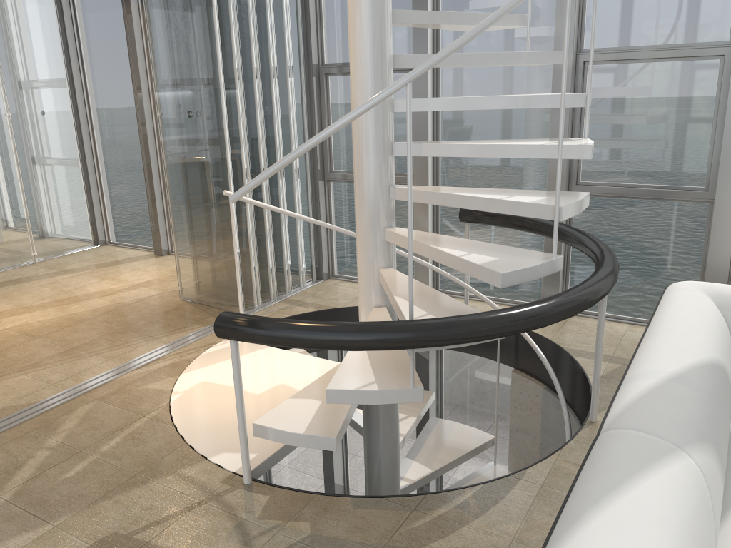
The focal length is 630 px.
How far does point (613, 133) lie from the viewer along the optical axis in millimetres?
3718

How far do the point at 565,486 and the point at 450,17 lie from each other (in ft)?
7.25

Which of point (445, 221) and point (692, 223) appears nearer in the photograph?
point (692, 223)

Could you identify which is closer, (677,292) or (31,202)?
(677,292)

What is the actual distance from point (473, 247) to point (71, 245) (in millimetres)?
4785

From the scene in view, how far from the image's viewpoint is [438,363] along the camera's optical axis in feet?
15.8

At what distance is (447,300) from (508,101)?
100cm

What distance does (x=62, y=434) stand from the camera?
286 cm

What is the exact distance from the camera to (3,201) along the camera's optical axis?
5.49 metres

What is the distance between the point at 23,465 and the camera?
8.61 ft

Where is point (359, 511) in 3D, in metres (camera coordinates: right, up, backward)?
(-0.02, -0.85, -2.27)

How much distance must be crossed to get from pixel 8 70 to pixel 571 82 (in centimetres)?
461

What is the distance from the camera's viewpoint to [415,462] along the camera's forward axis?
3.96m

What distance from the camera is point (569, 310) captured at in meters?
2.32

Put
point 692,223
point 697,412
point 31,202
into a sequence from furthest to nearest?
1. point 31,202
2. point 692,223
3. point 697,412

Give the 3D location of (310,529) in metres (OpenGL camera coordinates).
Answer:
(-0.19, -0.88, -2.19)

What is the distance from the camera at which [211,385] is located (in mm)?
3281

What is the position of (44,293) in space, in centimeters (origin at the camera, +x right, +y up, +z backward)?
(-249, -15, -491)

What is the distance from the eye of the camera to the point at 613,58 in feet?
11.7

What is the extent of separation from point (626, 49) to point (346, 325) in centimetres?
255

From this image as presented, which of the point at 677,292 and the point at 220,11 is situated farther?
the point at 220,11

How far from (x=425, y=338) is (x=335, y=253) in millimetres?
2952

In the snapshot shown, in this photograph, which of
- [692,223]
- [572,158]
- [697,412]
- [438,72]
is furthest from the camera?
[438,72]
